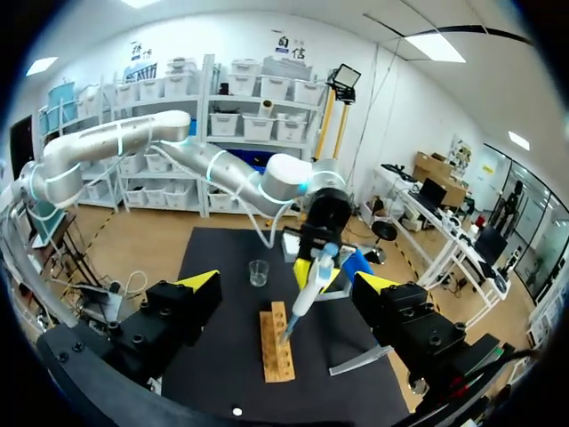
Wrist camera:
Quick one: the spot at (156, 163) nearer the lens than the spot at (288, 158)? Return a boolean.
false
At what distance from the camera does the spot at (428, 203) appear?
The distance from the camera to the spot at (428, 203) is 1.68 meters.
I'm checking: the spot at (283, 160) further than 0.9 meters from the camera? Return a boolean.
false
camera to the spot at (156, 269) distance pls
The depth of the spot at (156, 269) is 1.32 meters.
Which is the far one, the spot at (373, 181) or the spot at (129, 221)?
Of the spot at (373, 181) and the spot at (129, 221), the one with the larger depth is the spot at (373, 181).
The spot at (129, 221) is how far from the spot at (428, 203)?
The estimated distance from the spot at (129, 221) to the spot at (428, 203) is 3.58 meters.
